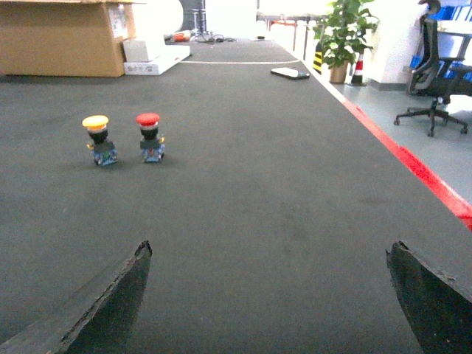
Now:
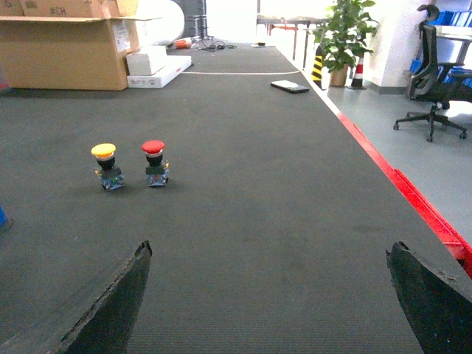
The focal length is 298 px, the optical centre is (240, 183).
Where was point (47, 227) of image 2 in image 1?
[34, 200]
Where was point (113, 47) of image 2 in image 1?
[110, 31]
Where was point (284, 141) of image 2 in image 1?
[285, 122]
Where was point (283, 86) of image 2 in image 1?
[283, 73]
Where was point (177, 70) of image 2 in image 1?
[175, 59]
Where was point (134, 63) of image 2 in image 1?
[131, 49]
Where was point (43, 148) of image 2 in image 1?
[34, 128]
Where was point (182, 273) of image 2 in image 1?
[177, 243]
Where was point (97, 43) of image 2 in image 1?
[93, 28]
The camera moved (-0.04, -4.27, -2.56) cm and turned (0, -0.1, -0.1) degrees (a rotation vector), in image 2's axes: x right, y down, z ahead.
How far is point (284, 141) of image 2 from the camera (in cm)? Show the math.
Match in image 1: (285, 122)
Lens distortion: small
Corrected for the turn = (285, 122) rotated by (0, 0.1, 0.1) degrees = (286, 122)
Disparity in y = 122 - 141 = -19 px
Pixels from centre = 122 - 183 = -61 px
Depth = (focal length * move down - pixels from centre * move ahead) / disparity = (298 * (-4.27) - (-61) * (-2.56)) / (-19) = (-1272.46 - 156.16) / (-19) = -1428.62 / (-19) = 75.2 cm
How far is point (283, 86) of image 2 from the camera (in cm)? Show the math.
Match in image 1: (283, 73)
Lens distortion: small
Corrected for the turn = (283, 73) rotated by (0, 0.1, 0.1) degrees = (284, 73)
Disparity in y = 73 - 86 = -13 px
Pixels from centre = 73 - 183 = -110 px
Depth = (focal length * move down - pixels from centre * move ahead) / disparity = (298 * (-4.27) - (-110) * (-2.56)) / (-13) = (-1272.46 - 281.6) / (-13) = -1554.06 / (-13) = 119.5 cm
